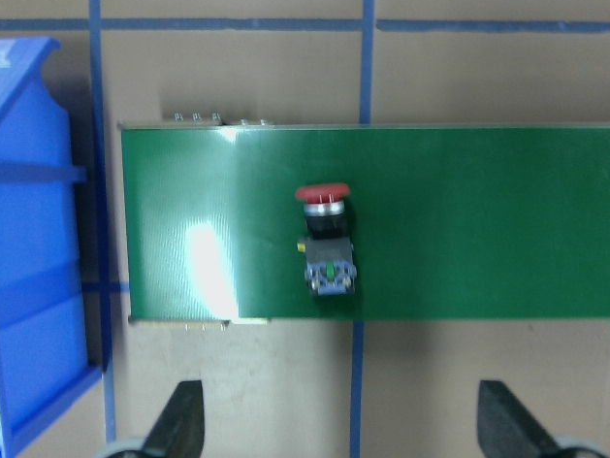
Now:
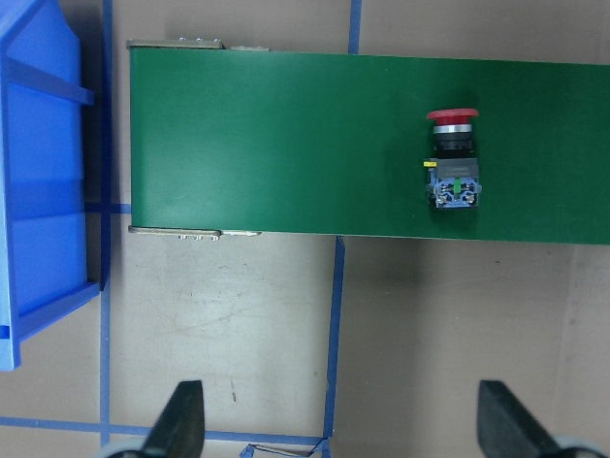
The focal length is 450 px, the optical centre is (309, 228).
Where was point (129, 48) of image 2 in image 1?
[120, 130]
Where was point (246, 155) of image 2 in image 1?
[251, 238]
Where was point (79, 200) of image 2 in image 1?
[74, 283]
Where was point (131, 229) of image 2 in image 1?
[131, 320]
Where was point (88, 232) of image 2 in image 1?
[88, 313]
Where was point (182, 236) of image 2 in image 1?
[185, 325]
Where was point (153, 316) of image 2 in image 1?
[161, 399]
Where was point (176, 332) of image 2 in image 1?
hidden
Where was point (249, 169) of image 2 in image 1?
[255, 252]
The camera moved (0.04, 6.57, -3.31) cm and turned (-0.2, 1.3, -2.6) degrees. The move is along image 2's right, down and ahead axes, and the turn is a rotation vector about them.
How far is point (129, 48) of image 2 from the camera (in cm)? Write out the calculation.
Same point in image 1: (120, 130)
Lens distortion: small
With the camera's turn undone = (120, 130) rotated by (0.2, -1.3, 2.6) degrees = (112, 119)
Disparity in y = 119 - 48 = 71 px
Pixels from centre = 119 - 228 = -109 px
Depth = (focal length * move down - pixels from centre * move ahead) / disparity = (450 * 6.57 - (-109) * (-3.31)) / 71 = (2956.5 - 360.79) / 71 = 2595.71 / 71 = 36.6 cm
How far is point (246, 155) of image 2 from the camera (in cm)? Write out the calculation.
Same point in image 1: (251, 238)
Lens distortion: small
With the camera's turn undone = (251, 238) rotated by (0.2, -1.3, 2.6) degrees = (240, 234)
Disparity in y = 234 - 155 = 79 px
Pixels from centre = 234 - 228 = 6 px
Depth = (focal length * move down - pixels from centre * move ahead) / disparity = (450 * 6.57 - 6 * (-3.31)) / 79 = (2956.5 - (-19.86)) / 79 = 2976.36 / 79 = 37.7 cm
